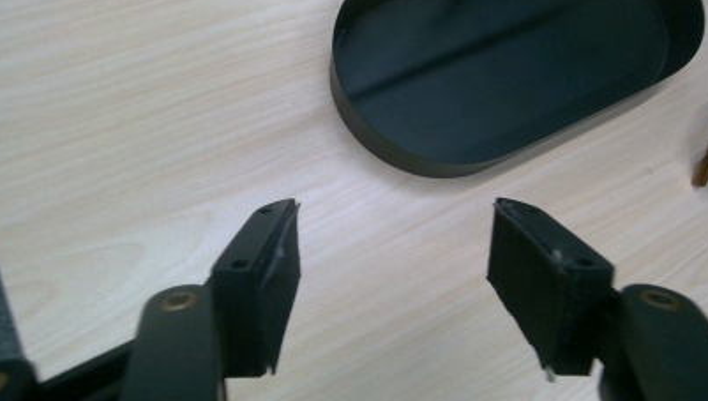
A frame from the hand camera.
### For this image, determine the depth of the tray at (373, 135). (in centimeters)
23.5

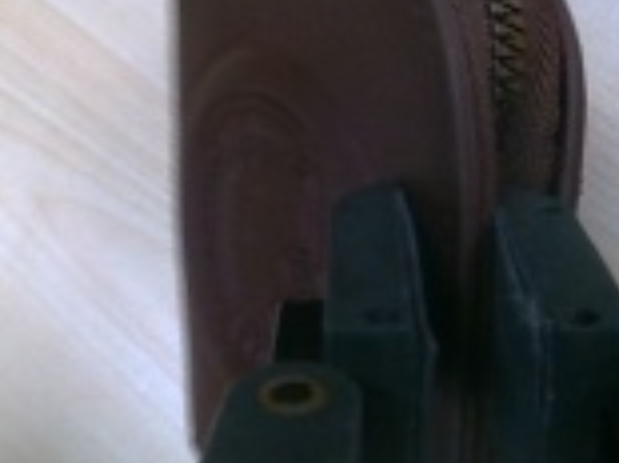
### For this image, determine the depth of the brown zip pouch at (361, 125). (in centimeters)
12.6

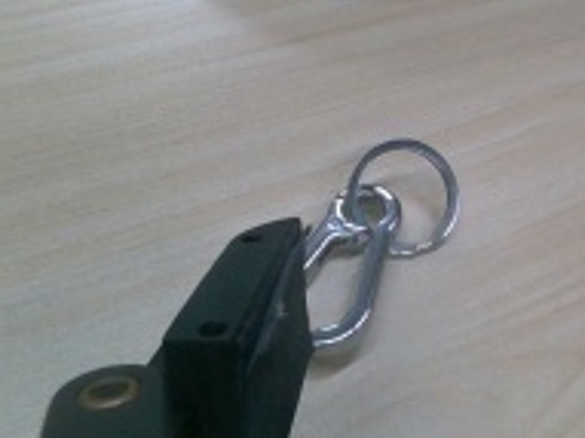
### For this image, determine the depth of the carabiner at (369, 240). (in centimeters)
16.8

